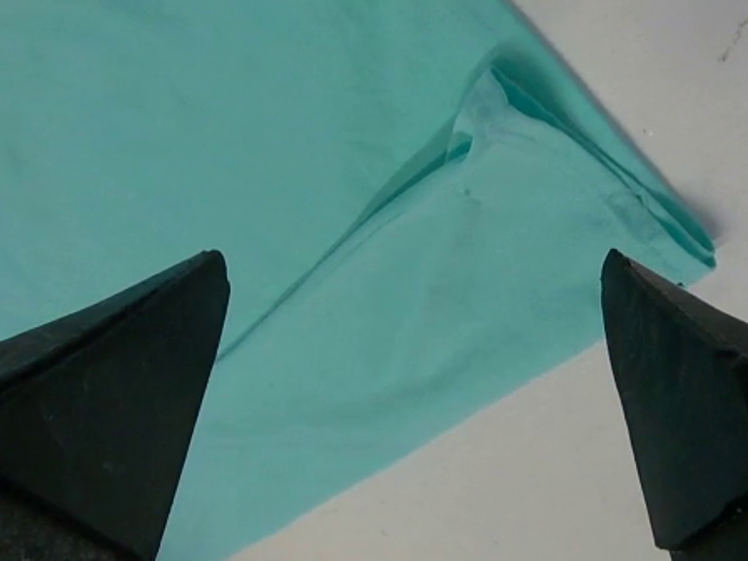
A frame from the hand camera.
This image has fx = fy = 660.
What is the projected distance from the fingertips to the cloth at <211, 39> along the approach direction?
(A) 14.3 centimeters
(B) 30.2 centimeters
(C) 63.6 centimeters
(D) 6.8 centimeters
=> A
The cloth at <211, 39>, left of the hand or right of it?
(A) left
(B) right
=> A
